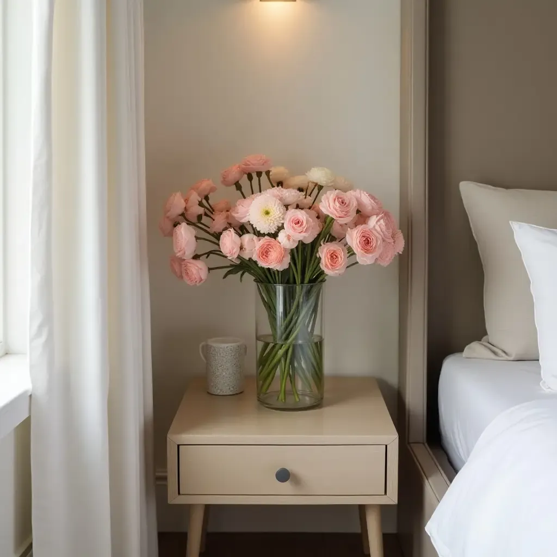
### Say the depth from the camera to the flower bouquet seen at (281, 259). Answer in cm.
Around 174.4 cm.

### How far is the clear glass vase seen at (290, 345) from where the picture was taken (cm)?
Roughly 185.6 cm.

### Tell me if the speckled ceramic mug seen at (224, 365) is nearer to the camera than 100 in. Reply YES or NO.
YES

